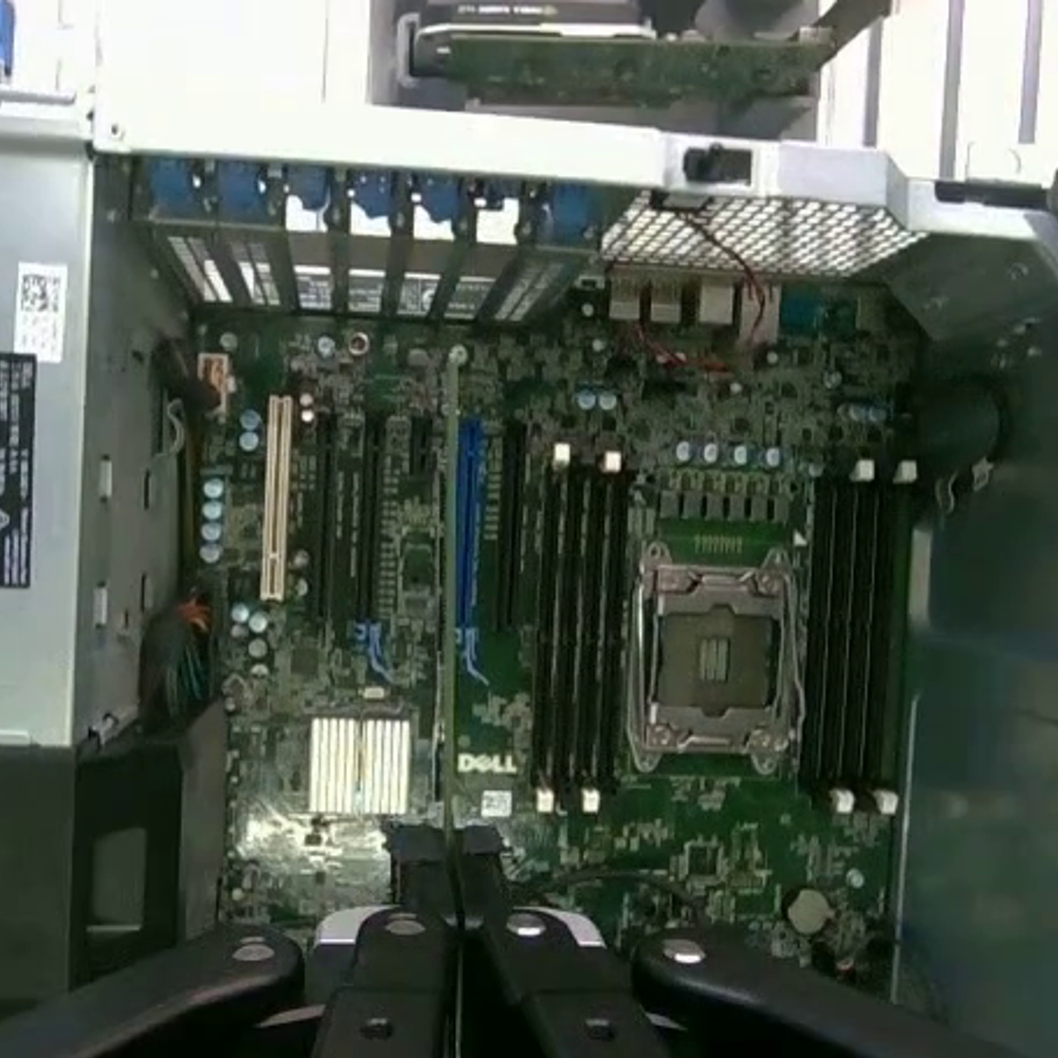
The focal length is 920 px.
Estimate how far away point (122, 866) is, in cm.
26.9
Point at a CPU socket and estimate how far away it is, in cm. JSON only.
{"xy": [712, 661], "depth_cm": 41.0}
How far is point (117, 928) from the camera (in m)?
0.27
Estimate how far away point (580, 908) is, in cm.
41.0
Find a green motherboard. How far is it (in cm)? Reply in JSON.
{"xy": [480, 505], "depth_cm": 40.3}
